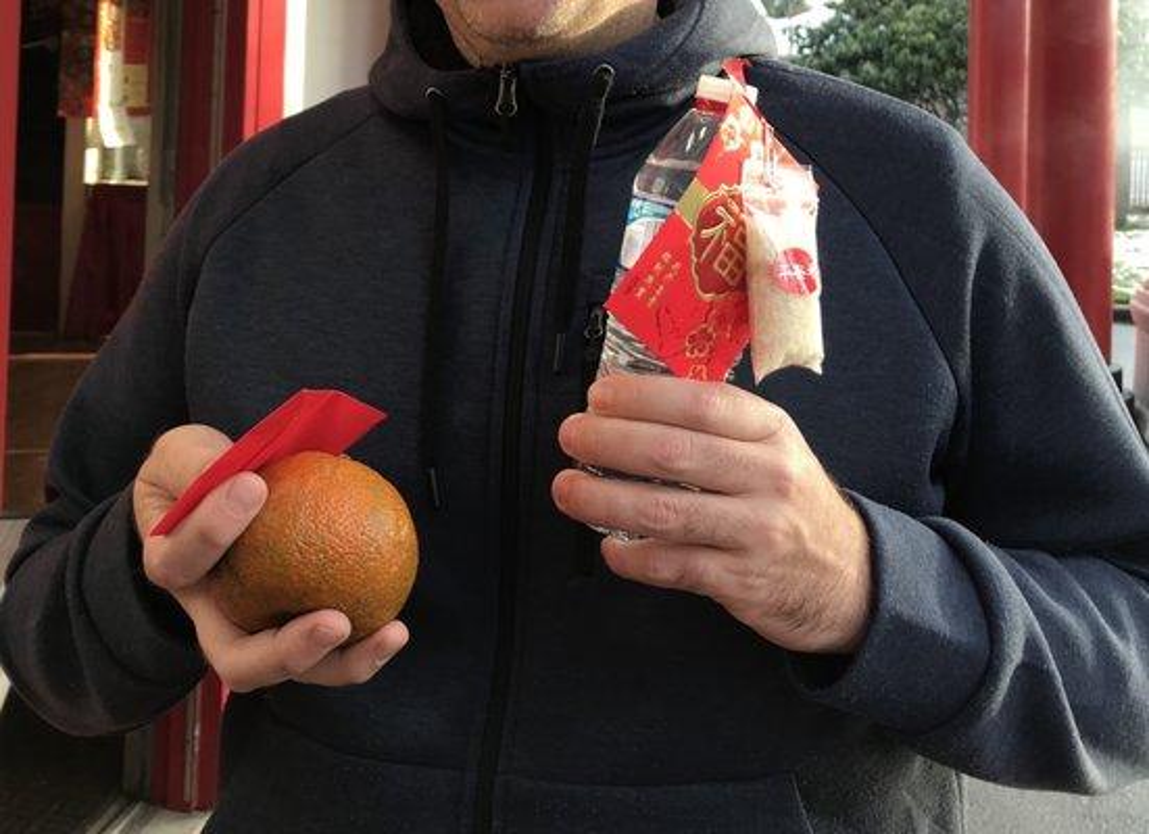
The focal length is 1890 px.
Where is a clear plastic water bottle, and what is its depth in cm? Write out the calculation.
Position in the image: (653, 217)
Edge pixels: (599, 530), (703, 76)
Span in pixels = sqrt((703 - 599)^2 + (530 - 76)^2) = 466 px
Real span ≈ 19.1 cm
Distance from the camera = focal length * real span / span in pixels = 1890 * 19.1 / 466 = 77.5 cm
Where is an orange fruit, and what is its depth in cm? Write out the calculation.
Position in the image: (322, 547)
Edge pixels: (213, 593), (409, 511)
Span in pixels = sqrt((409 - 213)^2 + (593 - 511)^2) = 212 px
Real span ≈ 8.8 cm
Distance from the camera = focal length * real span / span in pixels = 1890 * 8.8 / 212 = 78.5 cm
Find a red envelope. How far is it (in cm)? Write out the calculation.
Position in the image: (280, 443)
Edge pixels: (153, 528), (363, 403)
Span in pixels = sqrt((363 - 153)^2 + (528 - 403)^2) = 244 px
Real span ≈ 10.2 cm
Distance from the camera = focal length * real span / span in pixels = 1890 * 10.2 / 244 = 79.0 cm
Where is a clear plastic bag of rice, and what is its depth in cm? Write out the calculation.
Position in the image: (783, 261)
Edge pixels: (772, 138), (789, 365)
Span in pixels = sqrt((789 - 772)^2 + (365 - 138)^2) = 228 px
Real span ≈ 8.8 cm
Distance from the camera = focal length * real span / span in pixels = 1890 * 8.8 / 228 = 72.9 cm
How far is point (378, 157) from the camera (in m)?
0.999
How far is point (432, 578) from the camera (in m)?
0.915
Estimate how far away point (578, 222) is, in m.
0.911
